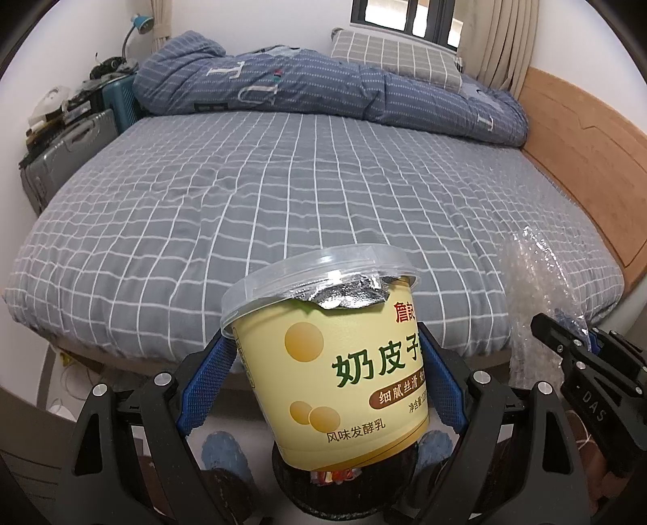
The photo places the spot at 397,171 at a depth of 52 cm.
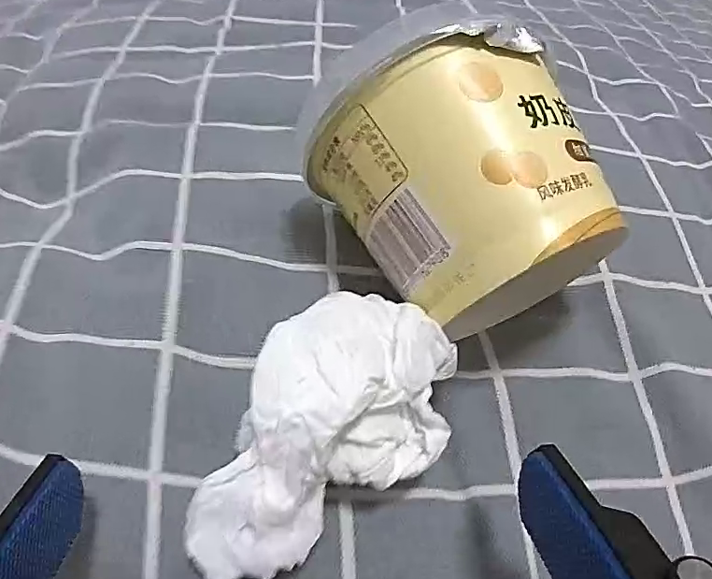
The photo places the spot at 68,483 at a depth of 10 cm.
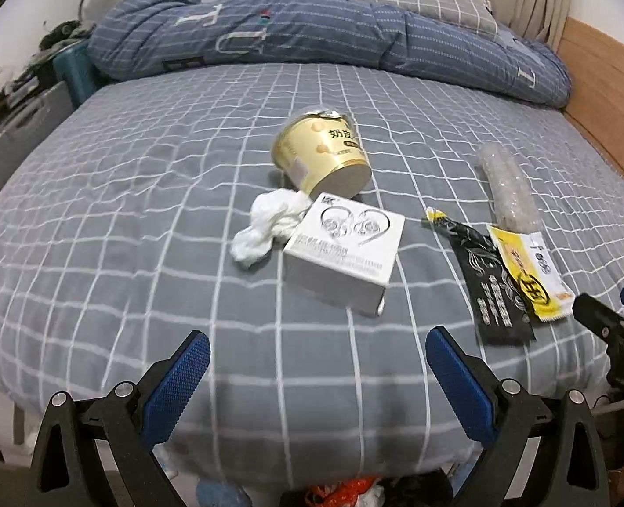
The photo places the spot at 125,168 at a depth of 29 cm.
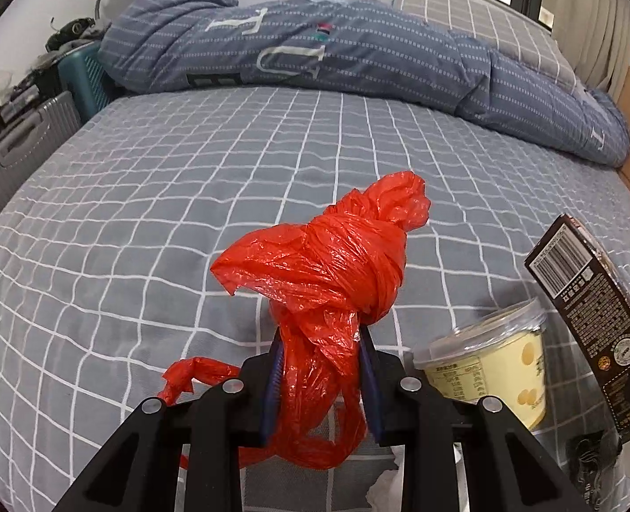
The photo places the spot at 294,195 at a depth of 28 cm.
